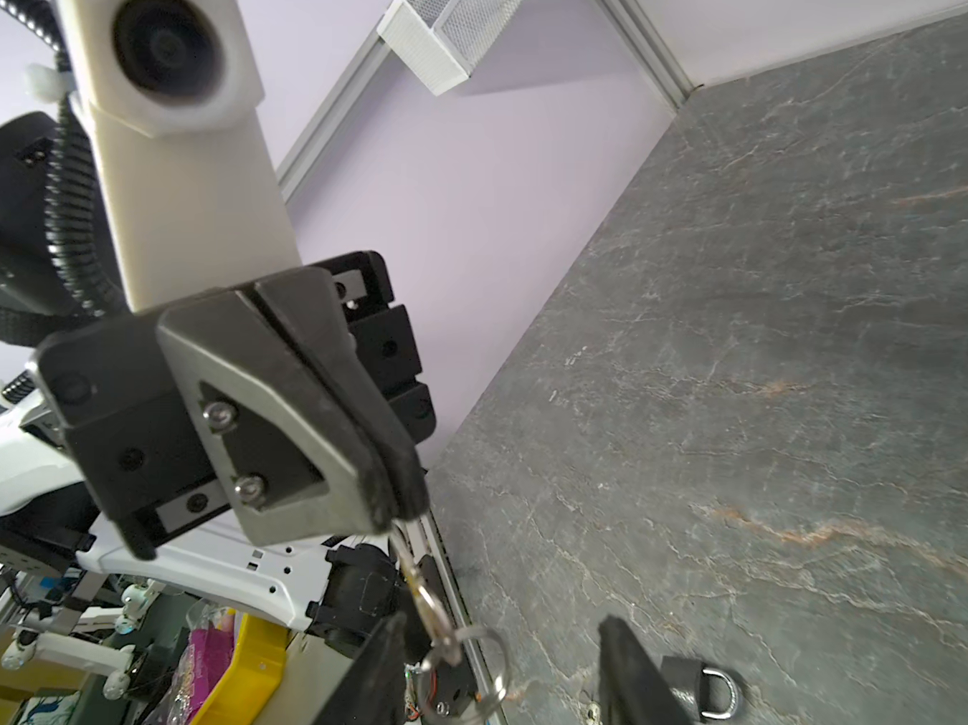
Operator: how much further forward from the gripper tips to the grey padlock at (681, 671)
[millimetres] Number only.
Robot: 135
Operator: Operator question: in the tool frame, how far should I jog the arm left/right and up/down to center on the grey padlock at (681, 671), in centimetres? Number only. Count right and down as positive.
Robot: 12.0, 21.8
